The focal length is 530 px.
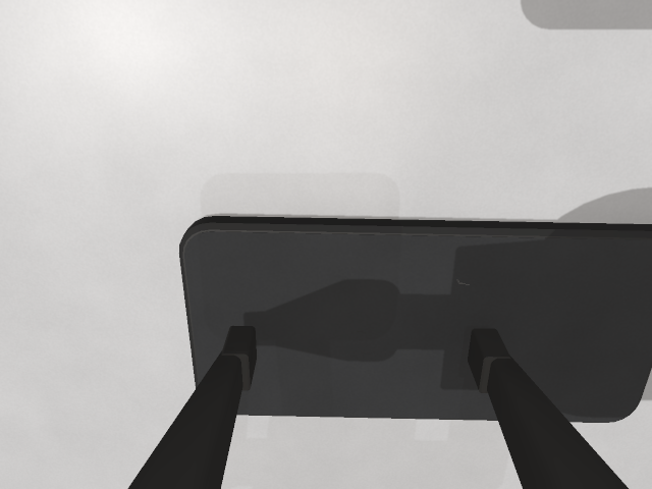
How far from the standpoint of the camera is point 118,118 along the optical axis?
0.144m

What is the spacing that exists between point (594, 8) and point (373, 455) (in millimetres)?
159

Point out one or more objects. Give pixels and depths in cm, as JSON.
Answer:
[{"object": "phone", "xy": [421, 309], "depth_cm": 15.8}]

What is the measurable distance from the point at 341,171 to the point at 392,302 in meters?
0.041

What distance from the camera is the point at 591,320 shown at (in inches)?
6.23

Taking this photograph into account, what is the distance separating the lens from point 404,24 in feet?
0.433

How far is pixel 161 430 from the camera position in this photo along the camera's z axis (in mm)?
193

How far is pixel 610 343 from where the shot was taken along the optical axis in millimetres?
162

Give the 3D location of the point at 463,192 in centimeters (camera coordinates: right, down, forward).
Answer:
(3.9, -1.5, 15.1)

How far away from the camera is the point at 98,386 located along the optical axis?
0.184 m

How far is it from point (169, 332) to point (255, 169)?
0.209 feet

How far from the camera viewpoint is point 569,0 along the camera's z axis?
12.9cm

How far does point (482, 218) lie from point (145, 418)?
0.135 m

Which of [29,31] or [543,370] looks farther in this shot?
[543,370]

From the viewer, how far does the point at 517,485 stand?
20.1 cm

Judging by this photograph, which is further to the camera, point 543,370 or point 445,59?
point 543,370

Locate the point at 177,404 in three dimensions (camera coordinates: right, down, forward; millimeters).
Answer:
(-52, 56, 187)
